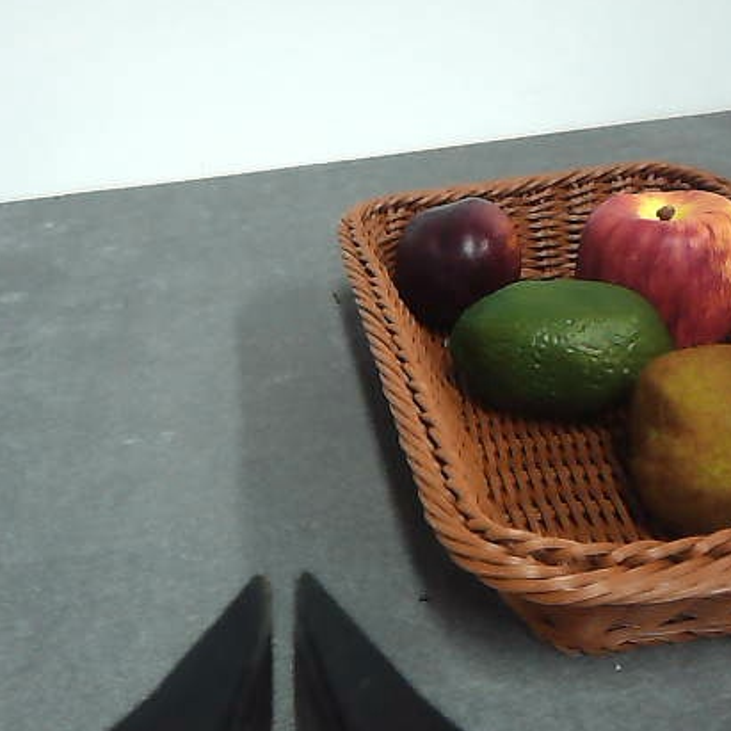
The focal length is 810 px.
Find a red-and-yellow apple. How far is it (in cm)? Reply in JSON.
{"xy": [671, 244], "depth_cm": 32.6}
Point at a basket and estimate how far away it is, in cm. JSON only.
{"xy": [529, 500], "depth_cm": 30.0}
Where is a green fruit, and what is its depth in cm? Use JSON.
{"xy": [557, 349], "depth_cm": 31.1}
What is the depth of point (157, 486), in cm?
34.5
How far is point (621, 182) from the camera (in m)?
0.42
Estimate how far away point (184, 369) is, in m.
0.43
